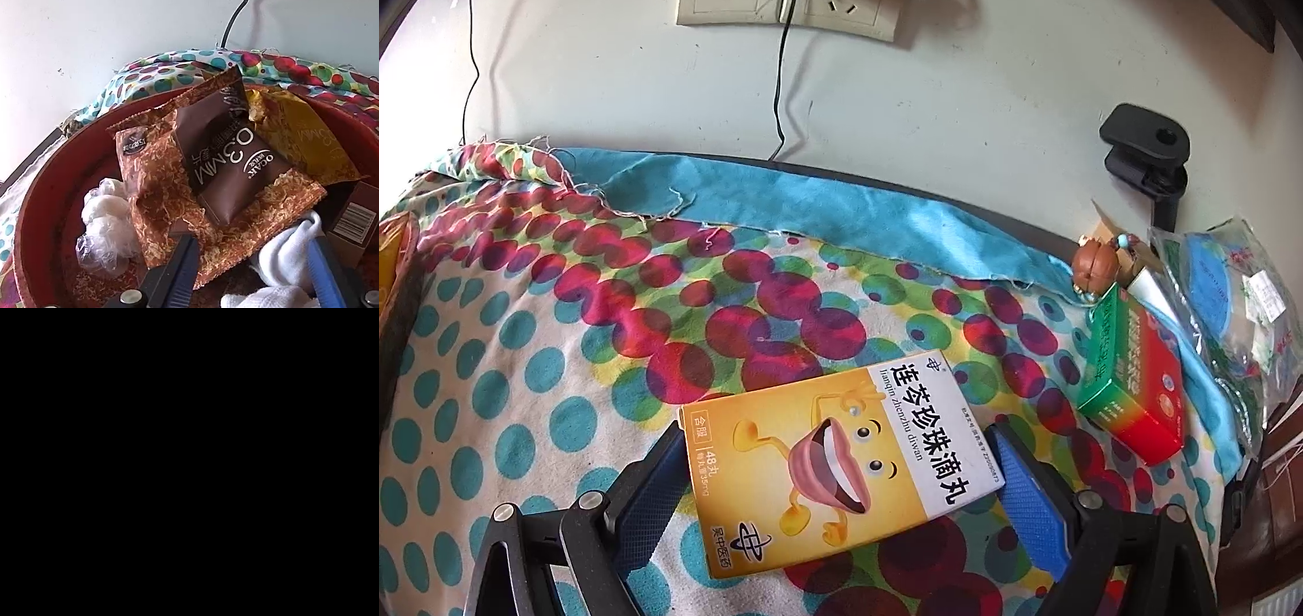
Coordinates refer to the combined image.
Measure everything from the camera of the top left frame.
depth of the surface at (237, 81)
Answer: 8.2 in
does the surface at (377, 60) exceed 30 in in distance from the camera
Answer: no
Work out how far the surface at (216, 205) is from the camera's viewpoint.
Answer: 6.6 in
please estimate depth for the surface at (281, 162)
Answer: 6.4 in
What is the distance between the camera and the surface at (49, 167)?
Answer: 9.7 in
